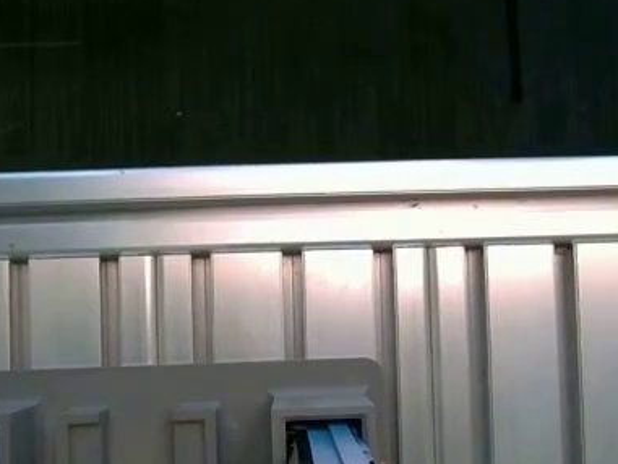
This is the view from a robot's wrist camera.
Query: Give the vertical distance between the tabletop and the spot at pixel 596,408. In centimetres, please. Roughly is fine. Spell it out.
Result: zero centimetres
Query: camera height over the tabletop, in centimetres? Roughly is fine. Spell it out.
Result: twenty-eight centimetres
